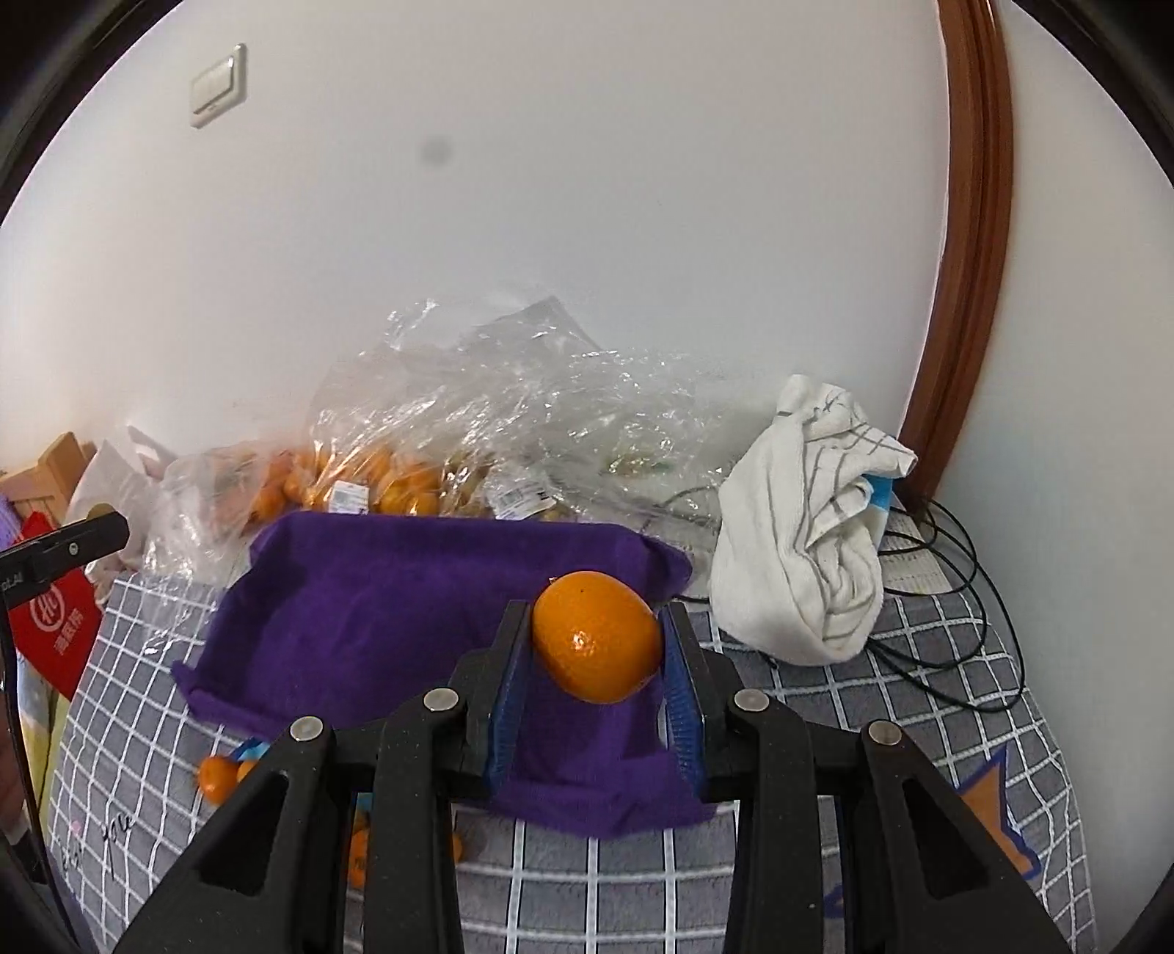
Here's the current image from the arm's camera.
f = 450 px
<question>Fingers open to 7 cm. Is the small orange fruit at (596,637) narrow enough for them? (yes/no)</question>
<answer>Yes</answer>
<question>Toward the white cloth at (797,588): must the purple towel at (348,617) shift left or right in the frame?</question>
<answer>Right</answer>
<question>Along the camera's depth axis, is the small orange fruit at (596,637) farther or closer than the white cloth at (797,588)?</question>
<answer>Closer</answer>
